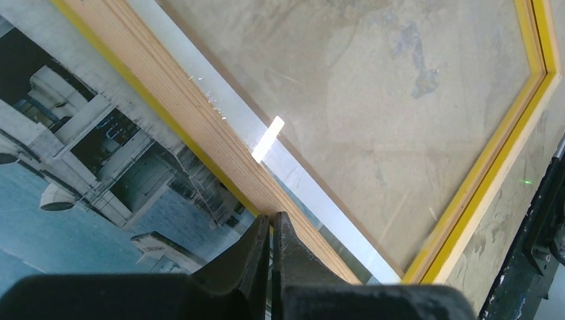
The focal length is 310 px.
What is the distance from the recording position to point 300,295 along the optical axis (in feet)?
0.102

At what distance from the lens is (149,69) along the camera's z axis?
119 millimetres

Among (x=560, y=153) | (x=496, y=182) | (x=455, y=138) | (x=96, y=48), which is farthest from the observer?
(x=560, y=153)

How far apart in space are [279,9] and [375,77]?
81 mm

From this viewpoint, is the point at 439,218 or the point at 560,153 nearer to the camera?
the point at 439,218

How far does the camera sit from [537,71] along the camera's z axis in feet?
1.068

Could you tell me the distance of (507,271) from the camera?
13.47 inches

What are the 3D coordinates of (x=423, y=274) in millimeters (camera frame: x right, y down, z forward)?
(117, 96, 251)

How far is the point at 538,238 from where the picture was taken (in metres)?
0.355

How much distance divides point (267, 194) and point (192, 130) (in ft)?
0.148

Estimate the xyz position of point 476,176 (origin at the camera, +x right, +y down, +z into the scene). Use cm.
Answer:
(18.3, 1.5, 28.5)

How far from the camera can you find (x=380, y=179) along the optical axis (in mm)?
223

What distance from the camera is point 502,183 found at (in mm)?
319

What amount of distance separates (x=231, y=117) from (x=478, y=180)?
24.8 cm

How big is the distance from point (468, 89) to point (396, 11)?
0.110 metres

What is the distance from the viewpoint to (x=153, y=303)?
0.031 metres

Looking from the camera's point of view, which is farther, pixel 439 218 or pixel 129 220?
pixel 439 218

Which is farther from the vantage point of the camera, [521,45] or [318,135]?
[521,45]

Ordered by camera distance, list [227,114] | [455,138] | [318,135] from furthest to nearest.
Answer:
[455,138] → [318,135] → [227,114]

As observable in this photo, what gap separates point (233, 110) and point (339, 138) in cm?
7.5

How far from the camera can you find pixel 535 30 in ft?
1.002

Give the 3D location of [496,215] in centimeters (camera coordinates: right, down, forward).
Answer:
(22.7, 5.9, 32.0)
